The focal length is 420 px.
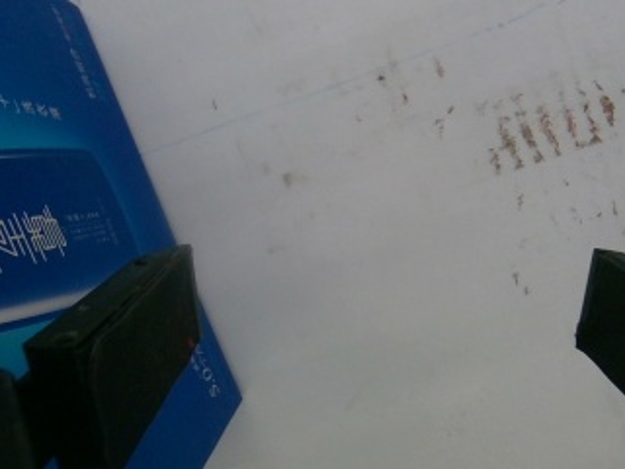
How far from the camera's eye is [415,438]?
0.852ft

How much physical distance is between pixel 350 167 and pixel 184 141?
96 millimetres

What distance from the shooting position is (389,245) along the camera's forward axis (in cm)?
24.3

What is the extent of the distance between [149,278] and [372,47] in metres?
0.19

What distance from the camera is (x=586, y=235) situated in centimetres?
23.0

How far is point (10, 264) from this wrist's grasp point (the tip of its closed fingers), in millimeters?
119

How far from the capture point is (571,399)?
245 mm

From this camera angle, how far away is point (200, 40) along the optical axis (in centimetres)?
23.8

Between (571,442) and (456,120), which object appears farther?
(571,442)

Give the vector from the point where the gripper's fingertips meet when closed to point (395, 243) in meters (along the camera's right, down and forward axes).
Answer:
(0.030, -0.001, 0.131)

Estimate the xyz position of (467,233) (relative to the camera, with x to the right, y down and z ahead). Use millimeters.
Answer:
(89, -1, 237)

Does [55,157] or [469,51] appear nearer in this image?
[55,157]

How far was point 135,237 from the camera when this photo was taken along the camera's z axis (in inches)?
8.50

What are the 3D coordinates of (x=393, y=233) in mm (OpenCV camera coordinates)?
(47, -1, 242)

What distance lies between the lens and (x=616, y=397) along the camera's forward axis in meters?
0.24

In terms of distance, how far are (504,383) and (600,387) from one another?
0.189ft

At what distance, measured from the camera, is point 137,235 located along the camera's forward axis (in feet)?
0.72

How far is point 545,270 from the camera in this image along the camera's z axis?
0.23 m

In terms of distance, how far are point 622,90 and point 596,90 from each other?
0.045 ft

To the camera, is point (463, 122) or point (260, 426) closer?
point (463, 122)

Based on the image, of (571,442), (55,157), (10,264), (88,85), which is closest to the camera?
(10,264)

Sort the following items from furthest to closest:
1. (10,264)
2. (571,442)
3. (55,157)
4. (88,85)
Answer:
(571,442), (88,85), (55,157), (10,264)

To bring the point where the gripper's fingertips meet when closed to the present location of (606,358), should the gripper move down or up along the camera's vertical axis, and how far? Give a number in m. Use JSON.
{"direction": "down", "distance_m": 0.018}

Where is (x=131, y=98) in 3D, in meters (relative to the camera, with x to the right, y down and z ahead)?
(-0.102, -0.077, 0.247)

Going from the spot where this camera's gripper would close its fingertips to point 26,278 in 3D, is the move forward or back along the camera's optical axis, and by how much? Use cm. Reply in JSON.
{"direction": "forward", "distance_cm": 3.4}

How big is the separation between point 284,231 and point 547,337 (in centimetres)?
16.8

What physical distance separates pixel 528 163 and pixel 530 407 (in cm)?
14.8
